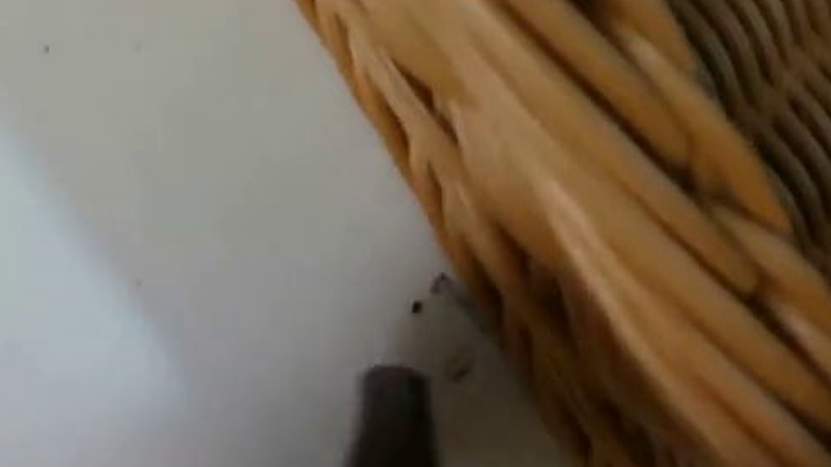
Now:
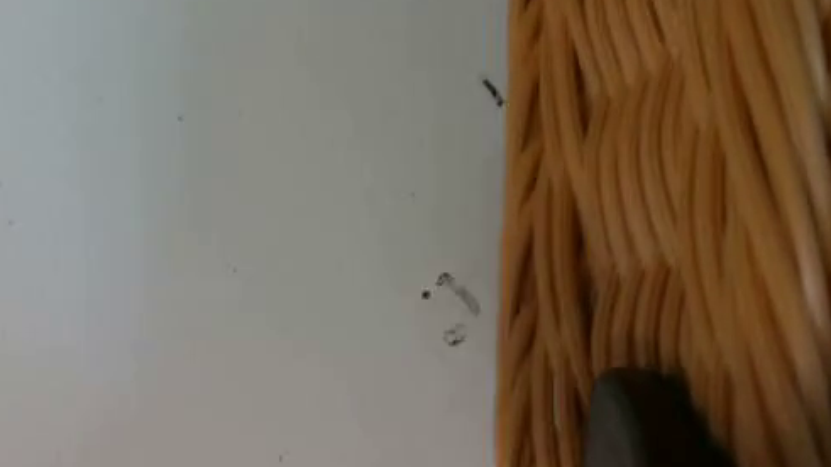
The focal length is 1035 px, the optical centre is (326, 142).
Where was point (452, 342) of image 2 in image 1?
[459, 374]
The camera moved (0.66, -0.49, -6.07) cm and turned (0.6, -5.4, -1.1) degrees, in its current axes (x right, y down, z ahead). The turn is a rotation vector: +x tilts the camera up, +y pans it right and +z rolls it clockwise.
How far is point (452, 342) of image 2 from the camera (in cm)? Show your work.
In image 1: (459, 374)
Lens distortion: small
Corrected for the turn = (459, 374) rotated by (-0.6, 5.4, 1.1) degrees = (555, 393)
Parallax in x = 555 − 452 = 103 px
Pixels from centre = 555 − 326 = 229 px
Depth = (focal length × move right − pixels from centre × move ahead) ÷ parallax = (1035 × 0.66 − 229 × (-6.07)) ÷ 103 = (683.1 − (-1390.03)) ÷ 103 = 2073.13 ÷ 103 = 20.1 cm
